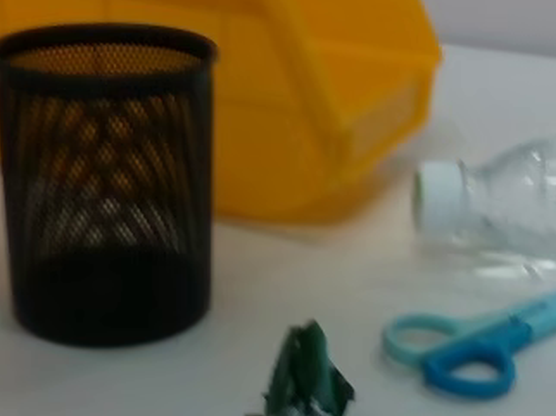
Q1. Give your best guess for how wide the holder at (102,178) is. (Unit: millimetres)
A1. 74 millimetres.

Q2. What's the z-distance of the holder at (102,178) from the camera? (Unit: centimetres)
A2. 35.7 centimetres.

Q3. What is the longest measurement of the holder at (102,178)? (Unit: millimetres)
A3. 127 millimetres.

